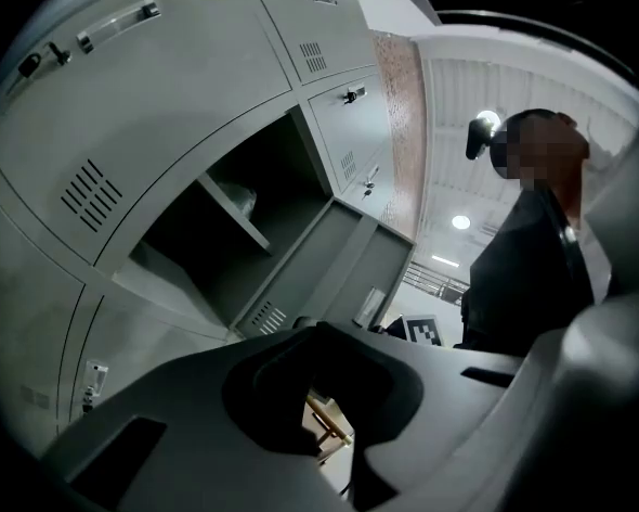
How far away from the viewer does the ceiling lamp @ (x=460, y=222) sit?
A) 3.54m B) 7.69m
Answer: A) 3.54m
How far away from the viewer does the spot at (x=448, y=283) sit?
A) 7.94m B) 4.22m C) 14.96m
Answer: B) 4.22m
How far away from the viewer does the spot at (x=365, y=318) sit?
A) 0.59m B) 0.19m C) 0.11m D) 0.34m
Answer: D) 0.34m
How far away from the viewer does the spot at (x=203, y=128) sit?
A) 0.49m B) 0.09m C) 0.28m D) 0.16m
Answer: D) 0.16m
